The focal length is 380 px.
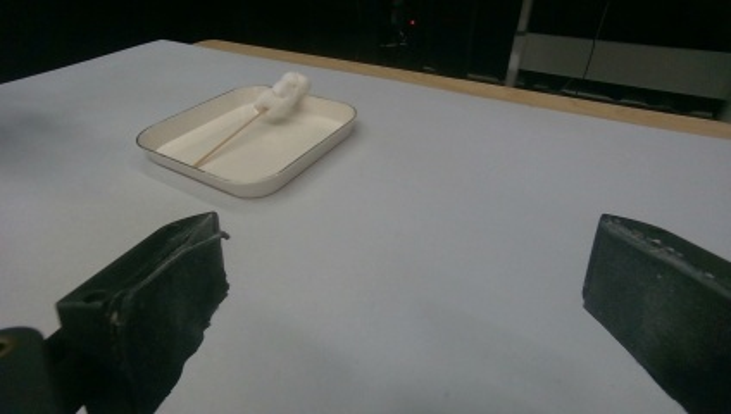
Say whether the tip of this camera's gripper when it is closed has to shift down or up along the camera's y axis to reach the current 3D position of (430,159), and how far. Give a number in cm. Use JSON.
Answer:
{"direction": "up", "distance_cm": 4.5}

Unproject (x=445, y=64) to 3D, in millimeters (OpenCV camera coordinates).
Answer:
(390, -685, 1806)

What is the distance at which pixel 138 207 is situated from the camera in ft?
0.87

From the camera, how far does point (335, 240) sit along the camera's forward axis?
0.24 meters

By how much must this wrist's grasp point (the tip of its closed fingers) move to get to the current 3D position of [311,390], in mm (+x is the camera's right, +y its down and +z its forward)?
(-32, 73, 49)

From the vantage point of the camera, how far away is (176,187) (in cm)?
28.5

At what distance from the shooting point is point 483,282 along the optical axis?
206 mm

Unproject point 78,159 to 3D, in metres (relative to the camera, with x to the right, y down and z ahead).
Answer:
(-0.248, -0.041, 0.322)

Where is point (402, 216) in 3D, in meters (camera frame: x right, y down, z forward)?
(0.025, 0.007, 0.252)

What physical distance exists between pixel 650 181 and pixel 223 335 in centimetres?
30.8

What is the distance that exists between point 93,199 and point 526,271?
302 millimetres

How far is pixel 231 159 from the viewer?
0.31 metres

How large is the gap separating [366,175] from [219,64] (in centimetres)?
35.1

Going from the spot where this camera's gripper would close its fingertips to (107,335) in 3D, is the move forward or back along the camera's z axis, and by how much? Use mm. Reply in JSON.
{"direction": "back", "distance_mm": 57}

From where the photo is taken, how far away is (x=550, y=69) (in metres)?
1.56

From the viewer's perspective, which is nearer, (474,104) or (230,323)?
(230,323)

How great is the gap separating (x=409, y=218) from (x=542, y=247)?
0.273 ft

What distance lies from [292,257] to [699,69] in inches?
67.73

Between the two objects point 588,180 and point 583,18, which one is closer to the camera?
point 588,180

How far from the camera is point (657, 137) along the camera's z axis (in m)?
0.33

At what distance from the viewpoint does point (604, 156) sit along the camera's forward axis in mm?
306

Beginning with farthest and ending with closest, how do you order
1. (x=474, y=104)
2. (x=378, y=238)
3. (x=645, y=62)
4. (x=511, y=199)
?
(x=645, y=62), (x=474, y=104), (x=511, y=199), (x=378, y=238)

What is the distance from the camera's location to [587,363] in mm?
168

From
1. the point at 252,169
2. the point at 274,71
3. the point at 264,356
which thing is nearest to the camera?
the point at 264,356

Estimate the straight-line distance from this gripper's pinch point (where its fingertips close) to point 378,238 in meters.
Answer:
0.12

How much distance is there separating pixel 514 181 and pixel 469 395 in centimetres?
17.1

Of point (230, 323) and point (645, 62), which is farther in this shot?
point (645, 62)
